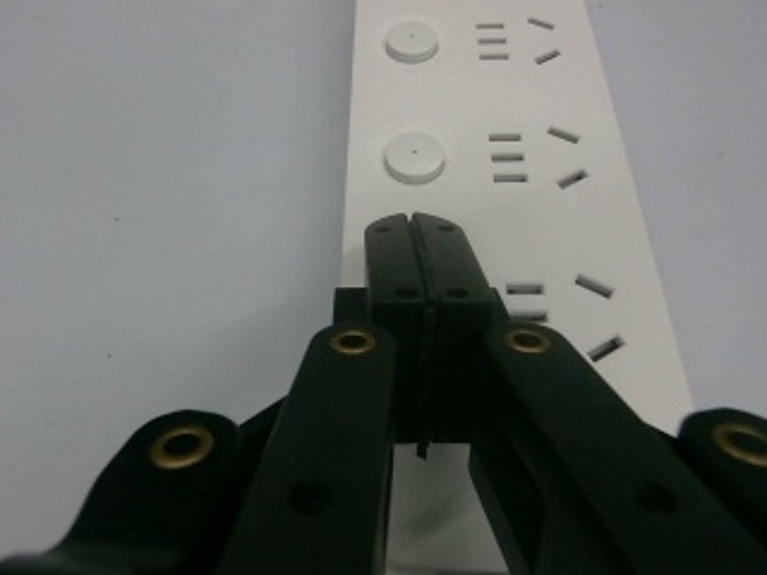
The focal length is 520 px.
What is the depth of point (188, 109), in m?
0.183
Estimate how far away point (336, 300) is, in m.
0.095
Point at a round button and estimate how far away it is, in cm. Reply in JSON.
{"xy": [415, 156], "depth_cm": 13.1}
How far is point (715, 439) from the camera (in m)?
0.061
